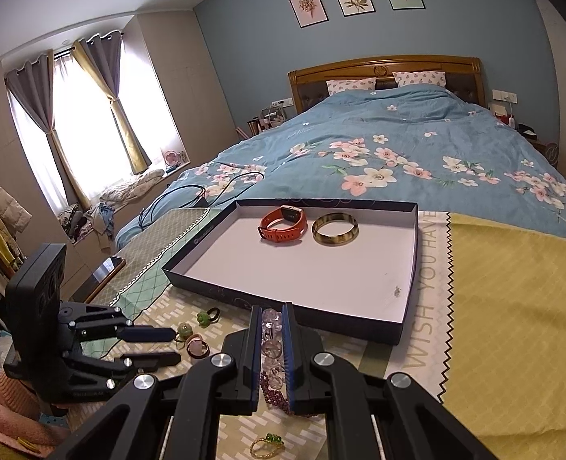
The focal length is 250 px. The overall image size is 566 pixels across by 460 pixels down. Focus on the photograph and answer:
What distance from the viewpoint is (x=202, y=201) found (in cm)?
84.7

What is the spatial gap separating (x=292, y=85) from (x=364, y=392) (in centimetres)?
261.7

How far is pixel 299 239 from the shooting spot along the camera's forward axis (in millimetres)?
337

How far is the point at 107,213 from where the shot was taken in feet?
5.838

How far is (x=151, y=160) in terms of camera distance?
93.87 inches

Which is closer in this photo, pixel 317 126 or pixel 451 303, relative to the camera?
pixel 451 303

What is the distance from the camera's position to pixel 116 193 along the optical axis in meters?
1.895

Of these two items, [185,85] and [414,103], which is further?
[185,85]

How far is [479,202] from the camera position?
0.422 metres

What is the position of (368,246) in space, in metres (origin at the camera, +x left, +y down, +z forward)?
(-0.104, 0.018, 0.292)

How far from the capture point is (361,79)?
1.804 m

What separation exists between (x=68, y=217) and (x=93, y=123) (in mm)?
1016

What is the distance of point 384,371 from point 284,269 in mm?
169

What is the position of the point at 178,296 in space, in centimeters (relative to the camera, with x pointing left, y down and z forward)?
(13.7, 8.7, 30.1)

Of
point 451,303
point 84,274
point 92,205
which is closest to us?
point 451,303

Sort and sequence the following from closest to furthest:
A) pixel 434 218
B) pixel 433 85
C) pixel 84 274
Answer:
pixel 434 218 < pixel 433 85 < pixel 84 274

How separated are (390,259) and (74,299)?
54.9cm

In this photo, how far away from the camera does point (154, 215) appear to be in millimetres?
949

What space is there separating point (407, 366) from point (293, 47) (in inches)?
105.02

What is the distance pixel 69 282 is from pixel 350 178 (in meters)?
2.158

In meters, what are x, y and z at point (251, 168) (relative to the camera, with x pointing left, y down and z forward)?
(0.135, -0.272, 1.063)

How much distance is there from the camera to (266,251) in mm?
334

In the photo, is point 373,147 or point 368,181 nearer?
point 368,181
